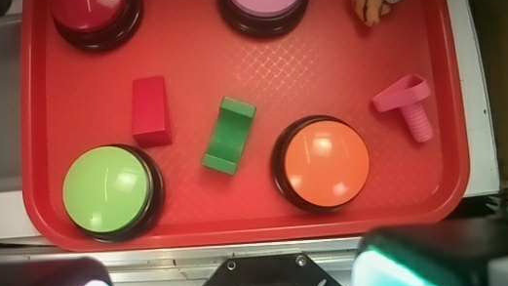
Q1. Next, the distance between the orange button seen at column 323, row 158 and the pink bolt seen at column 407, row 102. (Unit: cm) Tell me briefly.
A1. Best guess: 9.4 cm.

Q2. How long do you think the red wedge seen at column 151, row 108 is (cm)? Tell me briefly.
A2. I'd put the red wedge seen at column 151, row 108 at 6.4 cm.

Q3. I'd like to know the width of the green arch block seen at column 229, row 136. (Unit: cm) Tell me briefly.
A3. 3.0 cm

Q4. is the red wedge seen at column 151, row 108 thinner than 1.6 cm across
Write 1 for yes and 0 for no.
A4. 0

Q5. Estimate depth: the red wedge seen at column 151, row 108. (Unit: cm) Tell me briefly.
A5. It's 28.9 cm away.

